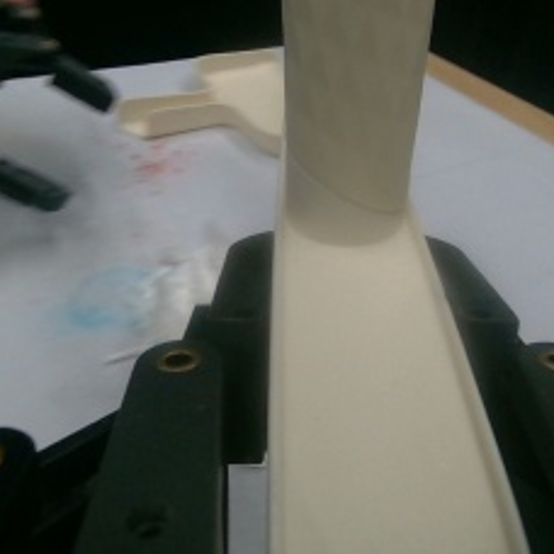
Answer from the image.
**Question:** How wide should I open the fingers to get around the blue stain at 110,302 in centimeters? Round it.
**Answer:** 4 centimeters

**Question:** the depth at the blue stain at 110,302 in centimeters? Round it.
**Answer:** 27 centimeters

